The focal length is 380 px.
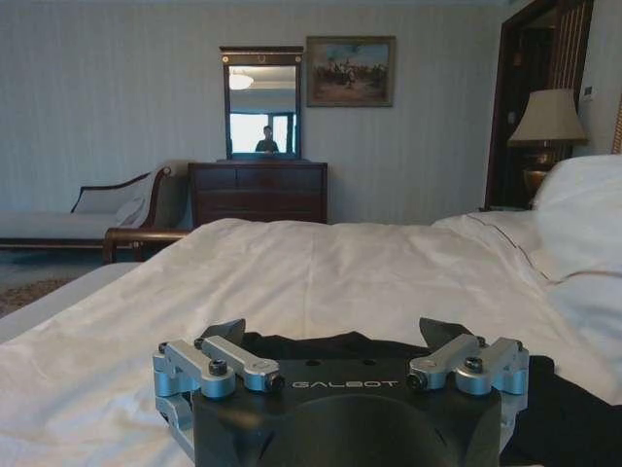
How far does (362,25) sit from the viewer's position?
3437mm

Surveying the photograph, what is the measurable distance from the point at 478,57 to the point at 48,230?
4.007 meters

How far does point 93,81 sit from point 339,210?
258.8cm

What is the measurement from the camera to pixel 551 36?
3.041m

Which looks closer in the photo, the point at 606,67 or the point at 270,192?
the point at 606,67

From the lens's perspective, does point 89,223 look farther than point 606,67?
Yes

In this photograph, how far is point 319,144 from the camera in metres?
3.652

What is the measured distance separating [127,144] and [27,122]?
0.958 m

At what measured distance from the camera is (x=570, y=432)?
42.8 cm

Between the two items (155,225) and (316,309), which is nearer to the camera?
(316,309)

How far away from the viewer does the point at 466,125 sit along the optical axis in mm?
3619

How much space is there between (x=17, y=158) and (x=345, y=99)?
10.479ft

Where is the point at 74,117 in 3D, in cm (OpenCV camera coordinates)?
(-224.5, -113.9, 358.5)

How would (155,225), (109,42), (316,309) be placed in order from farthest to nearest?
1. (109,42)
2. (155,225)
3. (316,309)

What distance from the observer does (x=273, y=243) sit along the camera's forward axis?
130.3 cm

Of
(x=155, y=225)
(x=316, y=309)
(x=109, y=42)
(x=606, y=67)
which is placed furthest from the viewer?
(x=109, y=42)

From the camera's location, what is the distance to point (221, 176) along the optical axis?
323.3 cm

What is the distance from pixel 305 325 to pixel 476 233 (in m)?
0.979

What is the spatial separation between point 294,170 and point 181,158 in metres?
1.210

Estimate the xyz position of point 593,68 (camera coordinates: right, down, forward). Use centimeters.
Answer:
(169.9, -102.7, 230.6)

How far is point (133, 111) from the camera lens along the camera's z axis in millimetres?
3573

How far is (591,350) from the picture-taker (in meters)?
0.608

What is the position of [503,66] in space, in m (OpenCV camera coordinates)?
(1.694, -1.519, 3.372)
